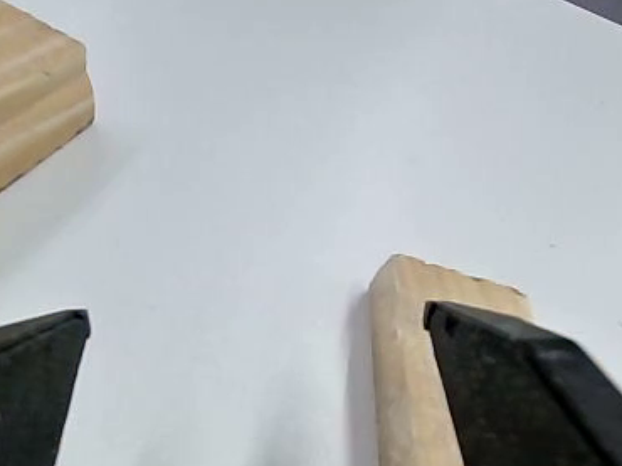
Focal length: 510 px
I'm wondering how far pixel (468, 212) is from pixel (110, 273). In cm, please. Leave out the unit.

12.5

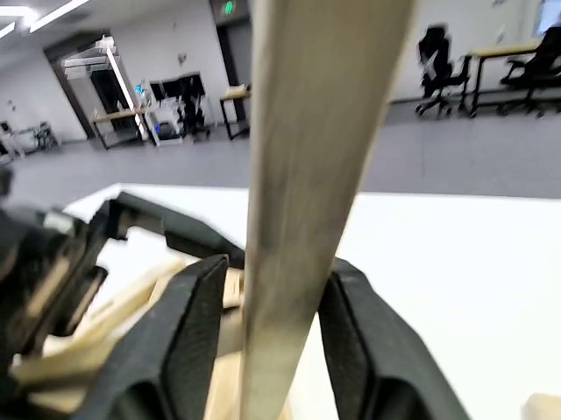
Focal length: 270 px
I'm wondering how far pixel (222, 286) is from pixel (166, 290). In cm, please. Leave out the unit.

2.3

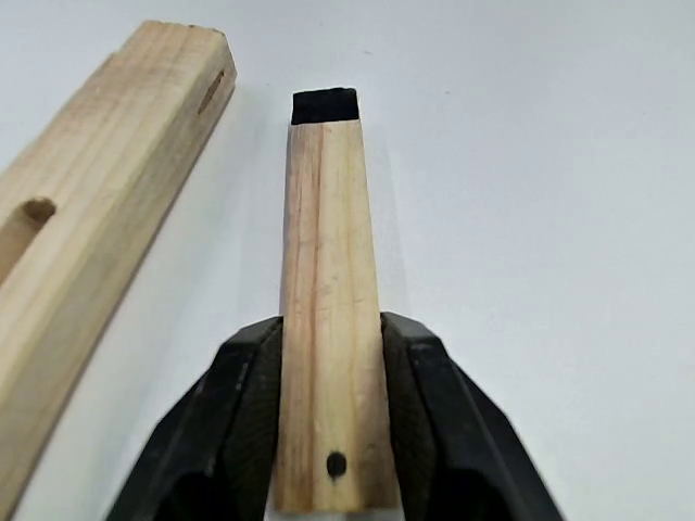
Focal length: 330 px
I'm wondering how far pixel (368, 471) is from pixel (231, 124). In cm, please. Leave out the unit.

14.4

